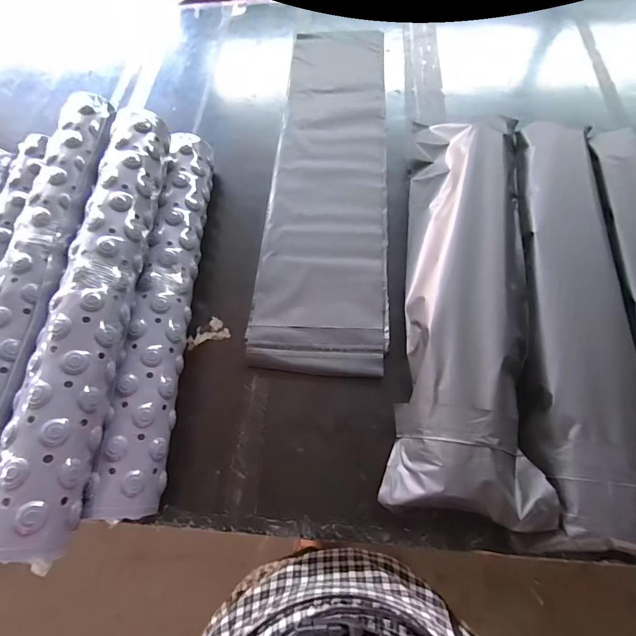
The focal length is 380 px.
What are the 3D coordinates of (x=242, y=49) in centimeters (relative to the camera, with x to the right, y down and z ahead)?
(-18.1, -64.5, 91.6)

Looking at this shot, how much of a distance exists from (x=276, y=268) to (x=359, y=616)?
0.469m

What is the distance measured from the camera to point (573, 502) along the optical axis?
1.305ft

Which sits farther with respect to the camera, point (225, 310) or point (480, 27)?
point (480, 27)

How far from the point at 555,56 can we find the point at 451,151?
0.502 metres

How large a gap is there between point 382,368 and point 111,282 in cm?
37.9

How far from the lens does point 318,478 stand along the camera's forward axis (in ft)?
1.630

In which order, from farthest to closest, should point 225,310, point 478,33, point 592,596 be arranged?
point 592,596, point 478,33, point 225,310

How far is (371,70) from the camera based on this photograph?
0.864 metres

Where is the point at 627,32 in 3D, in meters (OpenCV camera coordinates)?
(0.738, -0.682, 0.909)

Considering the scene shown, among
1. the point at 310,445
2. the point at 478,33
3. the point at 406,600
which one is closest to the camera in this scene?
the point at 406,600

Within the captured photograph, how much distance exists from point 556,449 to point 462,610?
943mm

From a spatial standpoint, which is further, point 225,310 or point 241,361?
point 225,310

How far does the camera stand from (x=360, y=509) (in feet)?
1.549

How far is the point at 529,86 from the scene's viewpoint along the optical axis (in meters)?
0.838

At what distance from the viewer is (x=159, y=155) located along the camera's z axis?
0.598m

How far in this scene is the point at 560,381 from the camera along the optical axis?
440 millimetres

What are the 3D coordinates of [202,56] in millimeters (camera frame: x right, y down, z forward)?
(-282, -638, 930)

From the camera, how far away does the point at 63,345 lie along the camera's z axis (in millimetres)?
426

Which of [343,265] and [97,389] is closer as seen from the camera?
[97,389]

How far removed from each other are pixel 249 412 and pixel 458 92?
778mm

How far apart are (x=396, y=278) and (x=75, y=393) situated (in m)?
0.461

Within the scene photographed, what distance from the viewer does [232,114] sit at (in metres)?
0.816
